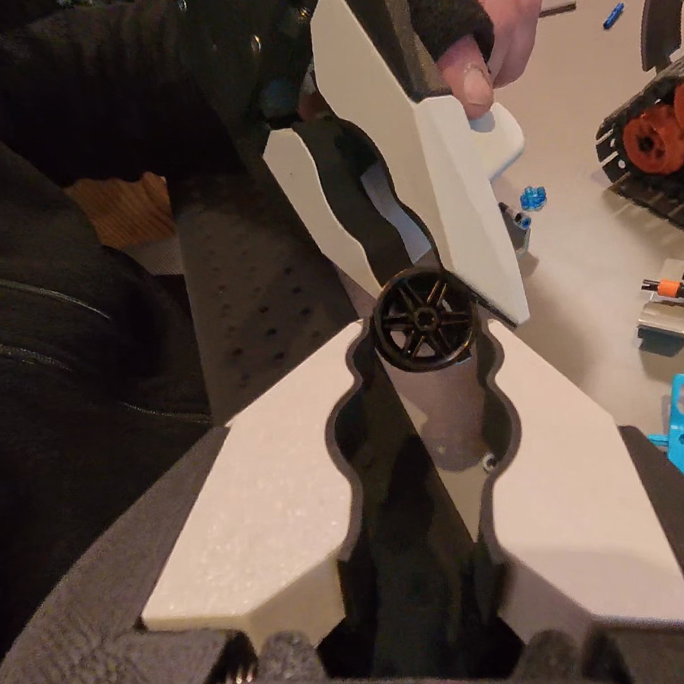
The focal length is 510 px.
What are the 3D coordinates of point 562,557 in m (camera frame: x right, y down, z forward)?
(0.031, 0.030, 0.064)

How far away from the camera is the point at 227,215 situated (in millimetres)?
408

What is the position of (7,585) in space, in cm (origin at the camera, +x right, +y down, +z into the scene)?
(-16.3, 12.4, 28.1)

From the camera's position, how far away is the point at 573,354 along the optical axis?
0.233m

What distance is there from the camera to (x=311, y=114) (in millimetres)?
206

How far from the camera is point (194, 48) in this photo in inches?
7.66

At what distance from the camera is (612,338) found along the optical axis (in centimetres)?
22.7

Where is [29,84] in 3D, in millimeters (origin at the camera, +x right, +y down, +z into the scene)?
(-195, -165, 383)

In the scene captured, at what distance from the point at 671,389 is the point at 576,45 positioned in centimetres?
29.5

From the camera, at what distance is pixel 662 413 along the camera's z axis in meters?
0.198

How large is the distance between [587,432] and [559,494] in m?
0.017

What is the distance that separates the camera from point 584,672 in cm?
5.9

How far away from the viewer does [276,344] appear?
0.306m

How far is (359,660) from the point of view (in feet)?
0.609
